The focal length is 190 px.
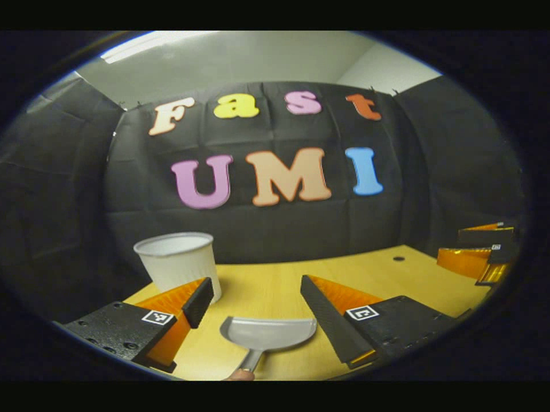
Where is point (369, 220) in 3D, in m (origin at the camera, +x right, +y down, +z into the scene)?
(0.401, 0.064, 0.697)

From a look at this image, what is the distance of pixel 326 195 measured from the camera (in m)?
0.668

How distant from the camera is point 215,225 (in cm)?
66.0

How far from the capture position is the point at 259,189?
65.1 cm

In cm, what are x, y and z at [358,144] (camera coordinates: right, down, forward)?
(34.8, -28.1, 65.3)

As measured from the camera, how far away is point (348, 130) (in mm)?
638

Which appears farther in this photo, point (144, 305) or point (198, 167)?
point (198, 167)

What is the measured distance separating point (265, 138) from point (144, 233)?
68.5cm

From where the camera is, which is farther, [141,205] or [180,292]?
[141,205]

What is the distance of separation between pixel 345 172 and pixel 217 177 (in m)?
0.483

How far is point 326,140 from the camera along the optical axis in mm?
643

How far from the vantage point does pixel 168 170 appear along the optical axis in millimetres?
612

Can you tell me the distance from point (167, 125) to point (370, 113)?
877mm

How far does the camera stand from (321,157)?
2.115 ft

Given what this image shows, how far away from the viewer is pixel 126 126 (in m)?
0.563

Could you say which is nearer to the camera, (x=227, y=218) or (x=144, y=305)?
(x=144, y=305)

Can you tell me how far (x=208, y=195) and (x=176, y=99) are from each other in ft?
1.713
